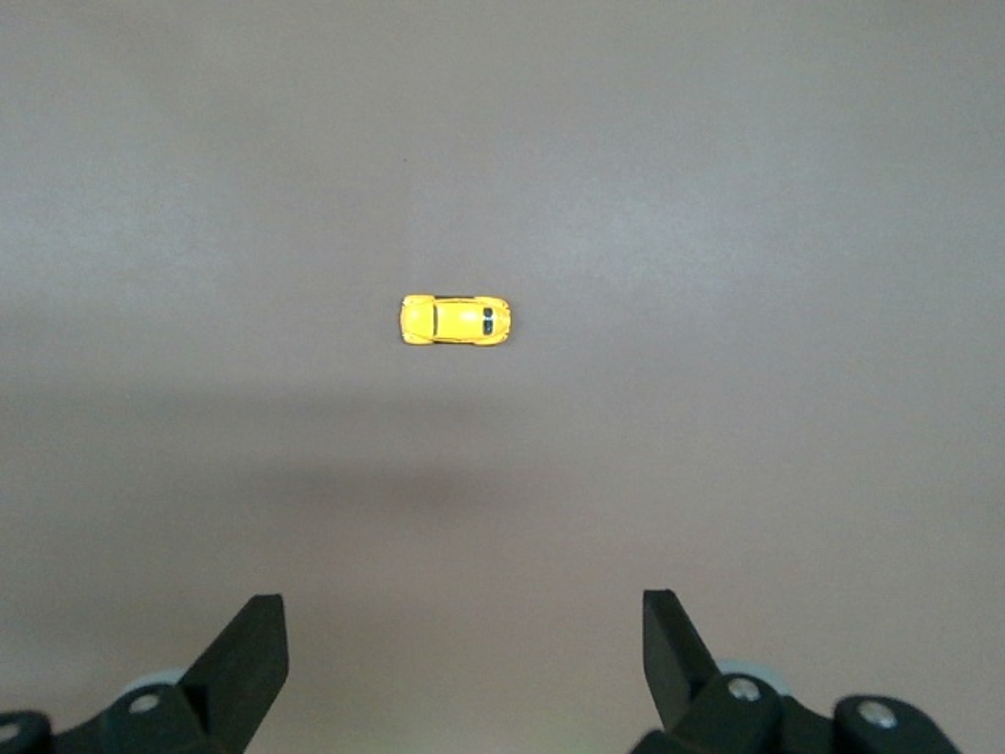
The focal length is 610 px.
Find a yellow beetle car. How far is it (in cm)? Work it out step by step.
Position in the image: (456, 321)
Endpoints: (399, 319), (511, 321)
Size in pixels = sqrt((511 - 399)^2 + (321 - 319)^2) = 112 px
True size: about 10.4 cm
Depth = focal length * true size / size in pixels = 610 * 10.4 / 112 = 56.6 cm
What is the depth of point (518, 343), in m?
0.599
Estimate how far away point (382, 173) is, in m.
0.586
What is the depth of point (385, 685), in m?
0.644
